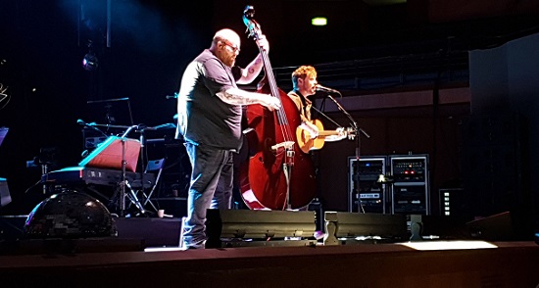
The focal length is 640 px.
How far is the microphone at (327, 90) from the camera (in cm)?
568.2
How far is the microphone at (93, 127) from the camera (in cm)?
765.2
